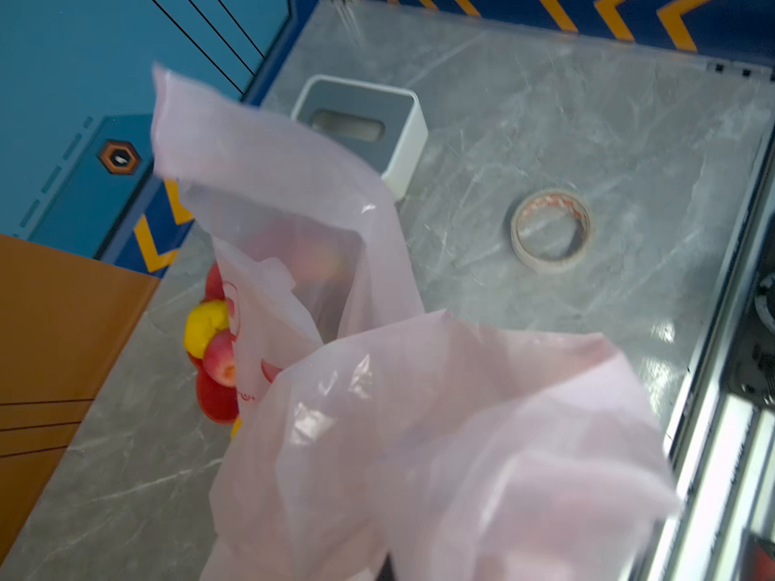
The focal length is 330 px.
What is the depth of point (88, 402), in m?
0.52
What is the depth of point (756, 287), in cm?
33.4
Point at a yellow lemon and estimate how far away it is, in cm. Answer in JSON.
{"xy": [206, 322], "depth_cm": 38.1}
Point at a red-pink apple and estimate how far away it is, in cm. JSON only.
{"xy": [220, 357], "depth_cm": 34.3}
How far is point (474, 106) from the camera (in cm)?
46.8
